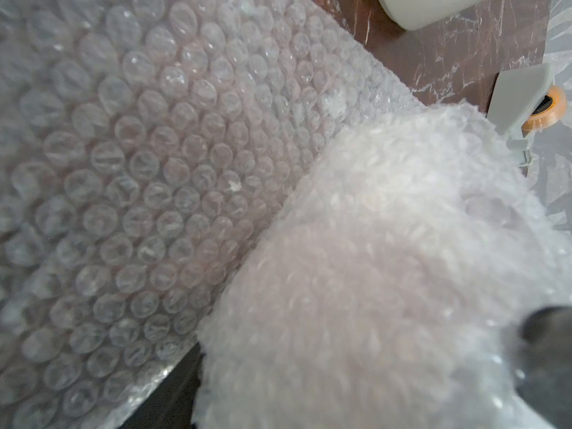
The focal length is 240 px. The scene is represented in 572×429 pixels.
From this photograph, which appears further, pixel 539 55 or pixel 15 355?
pixel 539 55

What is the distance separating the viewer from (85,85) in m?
0.08

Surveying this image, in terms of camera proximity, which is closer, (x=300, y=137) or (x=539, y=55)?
(x=300, y=137)

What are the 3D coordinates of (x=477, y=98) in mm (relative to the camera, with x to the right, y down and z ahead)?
(222, -125, 271)

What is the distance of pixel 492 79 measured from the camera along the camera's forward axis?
295 millimetres

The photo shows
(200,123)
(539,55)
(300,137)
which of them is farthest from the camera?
(539,55)

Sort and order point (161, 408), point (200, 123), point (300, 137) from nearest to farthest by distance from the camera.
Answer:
point (161, 408) < point (200, 123) < point (300, 137)

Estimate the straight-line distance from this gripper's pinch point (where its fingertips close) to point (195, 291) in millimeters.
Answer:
46

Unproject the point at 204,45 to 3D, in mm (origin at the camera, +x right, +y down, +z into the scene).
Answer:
(-32, -62, 94)

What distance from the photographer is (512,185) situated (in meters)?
0.07

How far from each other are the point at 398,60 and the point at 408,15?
0.088 ft

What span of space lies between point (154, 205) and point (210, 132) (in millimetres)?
35

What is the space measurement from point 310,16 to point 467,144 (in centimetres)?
9.7

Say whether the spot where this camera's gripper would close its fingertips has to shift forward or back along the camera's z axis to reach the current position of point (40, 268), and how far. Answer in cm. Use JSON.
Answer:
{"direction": "back", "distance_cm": 2.1}

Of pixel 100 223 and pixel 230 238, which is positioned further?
pixel 230 238

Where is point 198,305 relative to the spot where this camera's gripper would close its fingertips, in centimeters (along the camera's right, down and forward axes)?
(-4.0, -1.3, 0.9)

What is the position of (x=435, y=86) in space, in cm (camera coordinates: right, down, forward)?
(13.2, -10.6, 20.9)

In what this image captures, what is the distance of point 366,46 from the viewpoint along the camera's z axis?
0.15 meters

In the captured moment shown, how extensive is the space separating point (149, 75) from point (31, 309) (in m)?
0.08

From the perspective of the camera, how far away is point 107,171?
0.08 meters

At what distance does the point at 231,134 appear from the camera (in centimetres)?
10.5

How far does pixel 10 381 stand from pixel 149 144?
0.260ft

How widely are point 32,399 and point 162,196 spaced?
7.0cm

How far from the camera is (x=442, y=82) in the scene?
216 mm

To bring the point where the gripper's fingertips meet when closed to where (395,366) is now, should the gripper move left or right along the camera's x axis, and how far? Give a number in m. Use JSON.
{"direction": "right", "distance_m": 0.019}

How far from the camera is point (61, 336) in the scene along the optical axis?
0.261ft

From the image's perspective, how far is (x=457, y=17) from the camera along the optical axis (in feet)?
0.72
